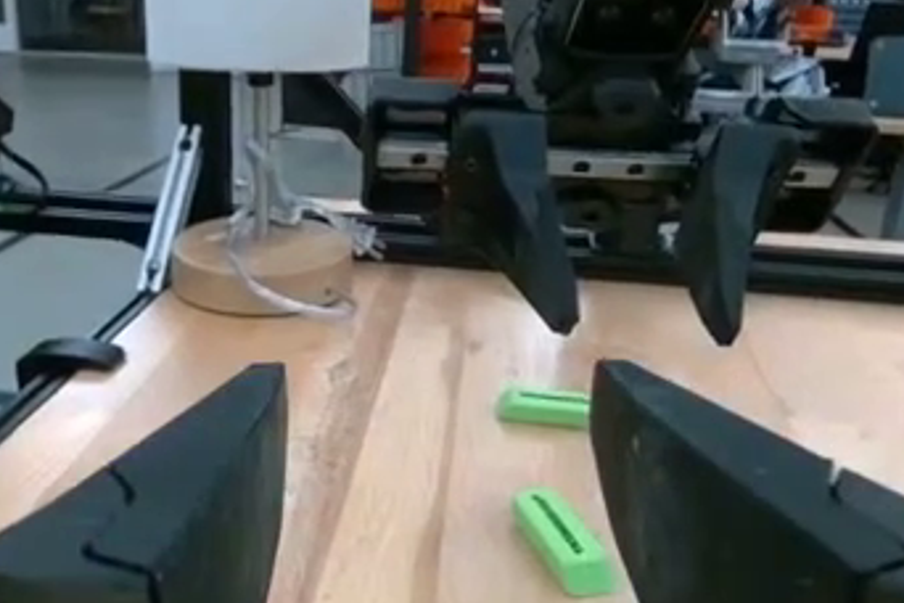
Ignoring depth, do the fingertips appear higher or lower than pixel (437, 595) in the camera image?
higher
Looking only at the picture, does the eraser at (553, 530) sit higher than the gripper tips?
no
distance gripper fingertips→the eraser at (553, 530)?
0.288 metres
